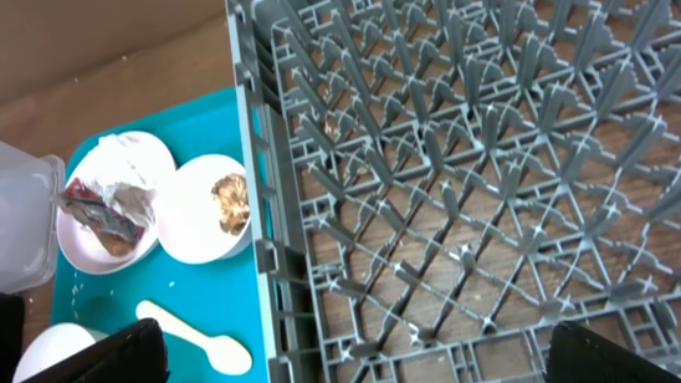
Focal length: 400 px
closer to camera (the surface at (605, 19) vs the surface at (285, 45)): the surface at (605, 19)
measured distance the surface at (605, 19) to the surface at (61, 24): 68.6 centimetres
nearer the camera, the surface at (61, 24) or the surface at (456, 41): the surface at (456, 41)
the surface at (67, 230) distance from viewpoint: 53.4 centimetres
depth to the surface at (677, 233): 32.5 centimetres
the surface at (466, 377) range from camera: 34.5 centimetres
